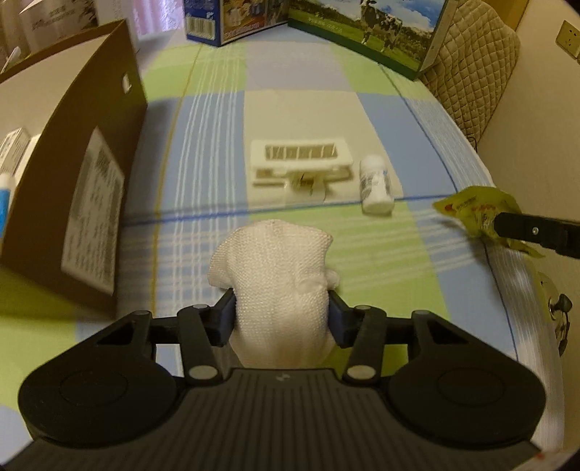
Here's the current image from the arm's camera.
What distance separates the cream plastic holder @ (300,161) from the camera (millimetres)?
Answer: around 213 mm
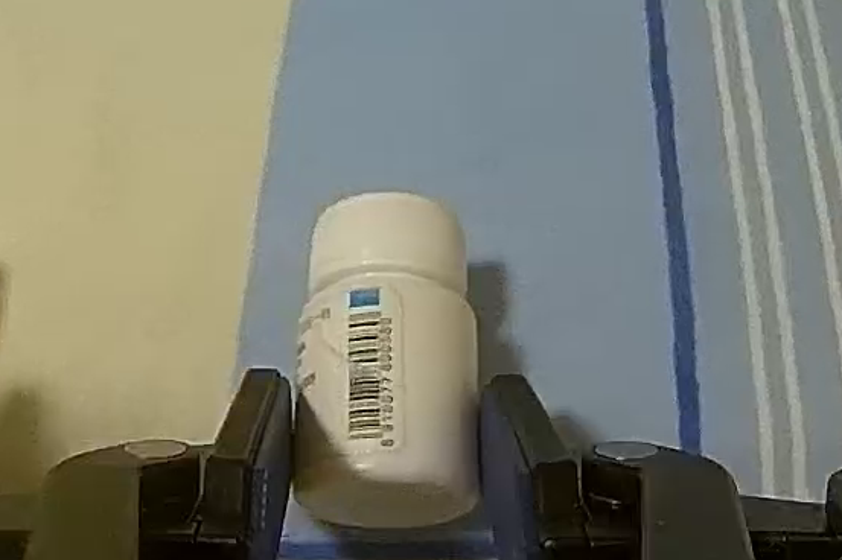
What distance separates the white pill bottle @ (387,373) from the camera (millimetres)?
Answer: around 136 mm
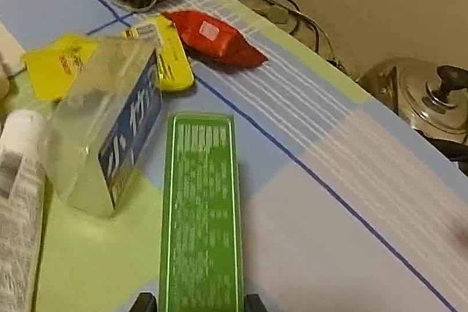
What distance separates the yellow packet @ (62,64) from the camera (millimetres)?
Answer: around 251 mm
